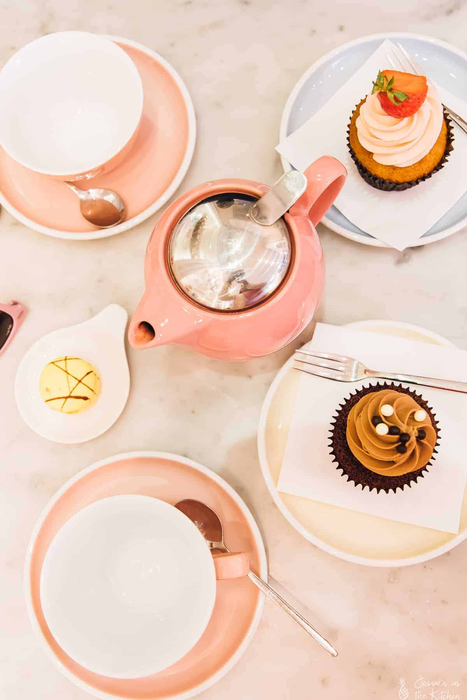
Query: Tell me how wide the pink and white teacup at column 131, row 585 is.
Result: 0.113 meters
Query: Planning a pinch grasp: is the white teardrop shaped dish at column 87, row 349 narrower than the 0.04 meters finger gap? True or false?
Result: False
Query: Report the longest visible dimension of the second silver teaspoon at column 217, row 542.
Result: 0.145 meters
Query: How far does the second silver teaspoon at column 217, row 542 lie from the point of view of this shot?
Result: 0.465 meters
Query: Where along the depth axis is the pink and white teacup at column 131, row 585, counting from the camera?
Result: 0.460 meters
